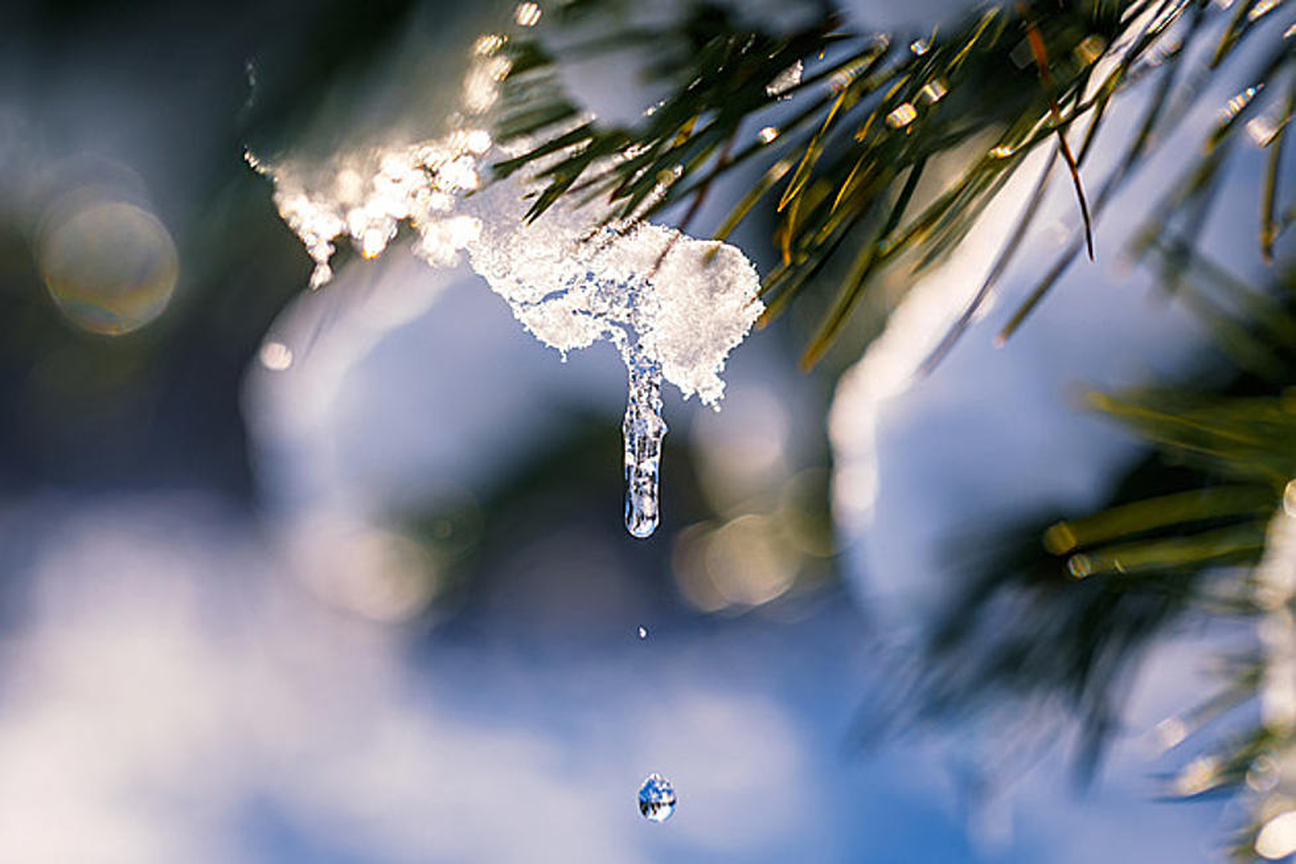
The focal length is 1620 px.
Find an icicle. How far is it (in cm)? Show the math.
Pixel: (643, 445)
Endpoints: (640, 536), (644, 357)
Apparent size = sqrt((644 - 640)^2 + (536 - 357)^2) = 179 px
Physical size: about 2.1 cm
Distance from the camera = focal length * physical size / apparent size = 1620 * 2.1 / 179 = 19.0 cm
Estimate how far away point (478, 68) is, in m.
0.139
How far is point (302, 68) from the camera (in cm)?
14.0
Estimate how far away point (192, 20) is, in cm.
13.8
